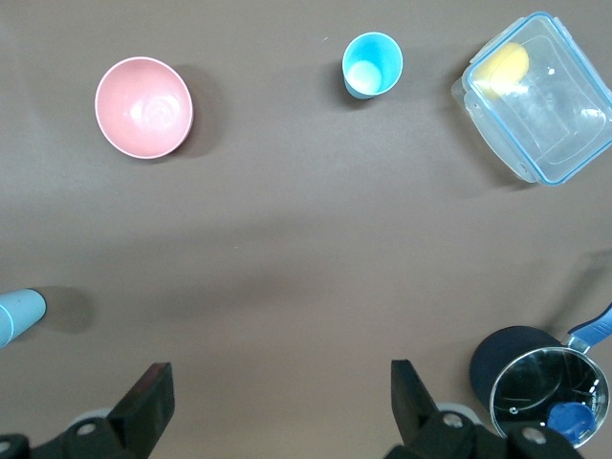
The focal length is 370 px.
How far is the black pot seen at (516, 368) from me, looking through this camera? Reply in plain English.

The black pot seen at (516, 368) is at a depth of 556 millimeters.

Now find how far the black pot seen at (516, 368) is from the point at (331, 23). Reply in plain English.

The point at (331, 23) and the black pot seen at (516, 368) are 583 millimeters apart.

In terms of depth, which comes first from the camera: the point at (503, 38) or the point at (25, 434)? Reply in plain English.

The point at (503, 38) and the point at (25, 434) differ in depth, and the closer of them is the point at (503, 38).

